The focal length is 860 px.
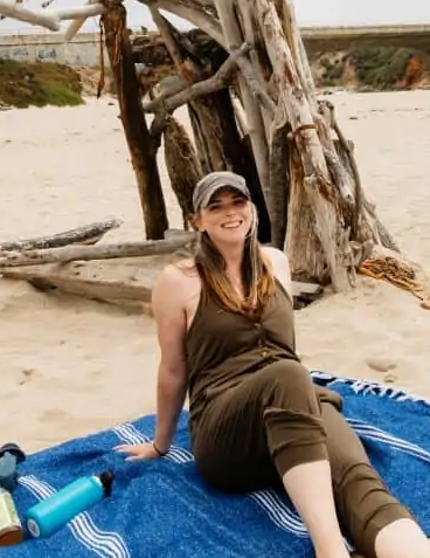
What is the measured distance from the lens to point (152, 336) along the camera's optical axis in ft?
18.5

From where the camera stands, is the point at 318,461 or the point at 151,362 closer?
the point at 318,461

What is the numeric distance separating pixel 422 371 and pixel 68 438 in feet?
6.05

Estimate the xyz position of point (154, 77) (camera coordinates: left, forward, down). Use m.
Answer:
(0.53, 7.46, -1.77)

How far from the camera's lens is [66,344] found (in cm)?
556

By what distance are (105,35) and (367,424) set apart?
4.35m

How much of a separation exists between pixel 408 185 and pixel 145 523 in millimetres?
8084

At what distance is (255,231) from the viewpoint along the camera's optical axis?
3380 millimetres

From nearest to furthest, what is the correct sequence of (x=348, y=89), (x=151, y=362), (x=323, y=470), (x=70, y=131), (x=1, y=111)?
(x=323, y=470), (x=151, y=362), (x=70, y=131), (x=1, y=111), (x=348, y=89)

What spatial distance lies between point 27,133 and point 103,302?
48.6 ft

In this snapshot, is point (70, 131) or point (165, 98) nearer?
point (165, 98)

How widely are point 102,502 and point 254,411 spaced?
28.1 inches

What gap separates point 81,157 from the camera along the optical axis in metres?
16.0

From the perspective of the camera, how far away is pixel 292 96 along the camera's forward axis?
587cm

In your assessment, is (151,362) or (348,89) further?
(348,89)

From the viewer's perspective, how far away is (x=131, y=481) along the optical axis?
3.36 metres

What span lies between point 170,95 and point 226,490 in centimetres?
439

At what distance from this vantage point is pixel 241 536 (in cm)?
297

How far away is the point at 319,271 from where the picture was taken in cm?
601

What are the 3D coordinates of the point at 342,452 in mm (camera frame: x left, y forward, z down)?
(-429, 3057, 579)

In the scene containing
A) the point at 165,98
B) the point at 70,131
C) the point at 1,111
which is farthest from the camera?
the point at 1,111

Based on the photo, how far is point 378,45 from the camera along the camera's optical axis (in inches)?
1271

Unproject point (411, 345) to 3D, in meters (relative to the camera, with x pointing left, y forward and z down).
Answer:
(-1.09, 4.98, 0.36)
